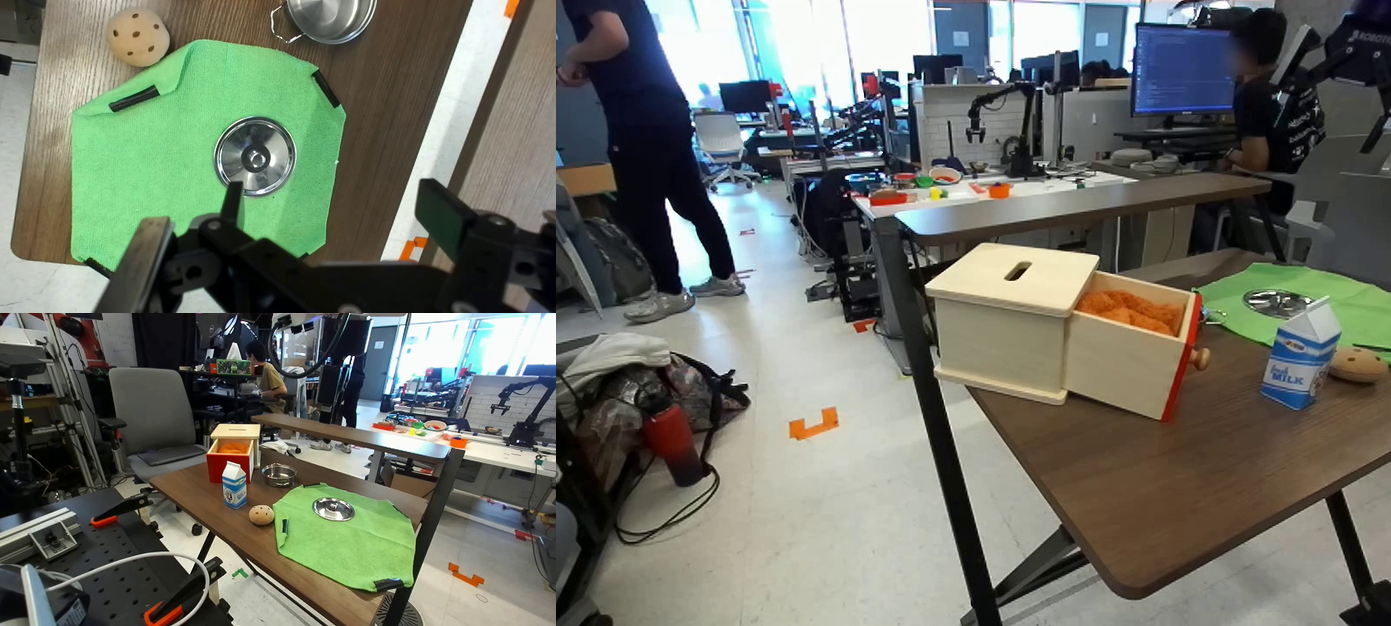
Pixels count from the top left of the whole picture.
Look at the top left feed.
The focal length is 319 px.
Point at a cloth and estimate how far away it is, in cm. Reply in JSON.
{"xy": [147, 161], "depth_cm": 34.8}
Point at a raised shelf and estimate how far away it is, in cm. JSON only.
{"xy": [512, 139], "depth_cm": 39.9}
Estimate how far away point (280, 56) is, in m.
0.352
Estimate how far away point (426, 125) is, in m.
0.412
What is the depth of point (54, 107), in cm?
31.5
